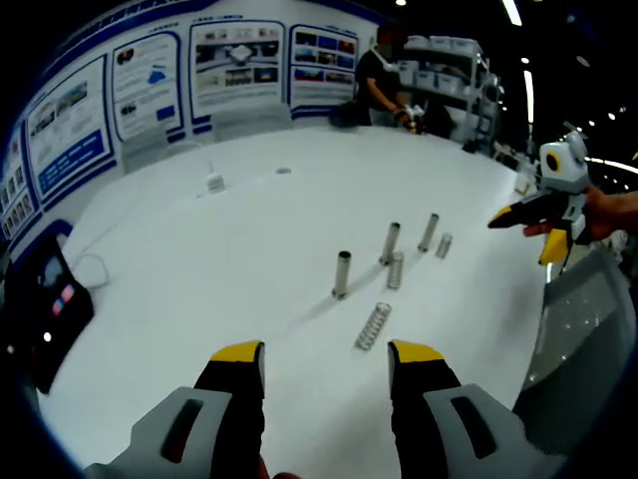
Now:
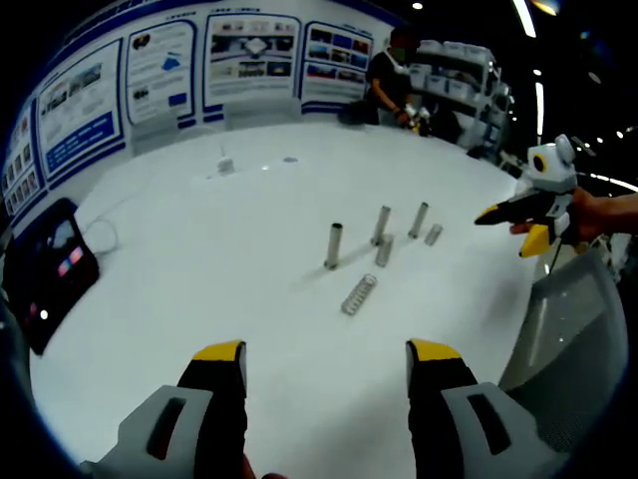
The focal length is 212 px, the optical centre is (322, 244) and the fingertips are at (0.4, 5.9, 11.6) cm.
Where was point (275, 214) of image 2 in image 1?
[272, 236]
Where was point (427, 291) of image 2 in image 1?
[443, 312]
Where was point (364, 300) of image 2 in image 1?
[379, 331]
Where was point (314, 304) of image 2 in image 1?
[325, 341]
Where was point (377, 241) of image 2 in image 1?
[386, 261]
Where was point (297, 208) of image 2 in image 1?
[296, 227]
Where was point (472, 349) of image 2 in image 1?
[488, 367]
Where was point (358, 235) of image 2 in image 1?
[365, 255]
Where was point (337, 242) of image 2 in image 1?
[345, 273]
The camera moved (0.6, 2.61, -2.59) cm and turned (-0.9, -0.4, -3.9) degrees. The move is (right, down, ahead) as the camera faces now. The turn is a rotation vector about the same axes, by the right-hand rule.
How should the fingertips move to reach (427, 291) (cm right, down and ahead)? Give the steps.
Match in image 1: (443, 312)
Lens distortion: too large to triangulate
Depth by eye ~ 22.9 cm
Right of the camera ~ 12.6 cm
Down from the camera ~ 5.7 cm
From the fingertips = (right, down, depth) - fingertips = (12.6, 5.7, 22.9) - (0.4, 5.9, 11.6) = (12.2, -0.2, 11.3) cm
If I closed now, would that point be between the fingertips? no
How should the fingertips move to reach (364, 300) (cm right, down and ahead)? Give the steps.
Match in image 1: (379, 331)
Lens distortion: too large to triangulate
Depth by eye ~ 21.4 cm
Right of the camera ~ 4.3 cm
Down from the camera ~ 5.8 cm
From the fingertips = (right, down, depth) - fingertips = (4.3, 5.8, 21.4) - (0.4, 5.9, 11.6) = (3.9, -0.1, 9.8) cm
If I closed now, would that point be between the fingertips? no
